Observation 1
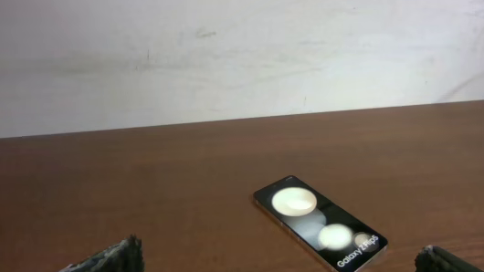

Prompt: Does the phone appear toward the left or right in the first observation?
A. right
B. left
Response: A

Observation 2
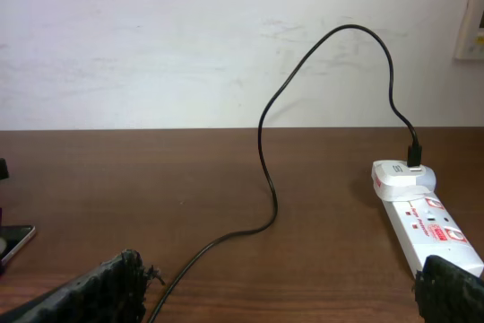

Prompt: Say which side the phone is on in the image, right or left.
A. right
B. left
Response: B

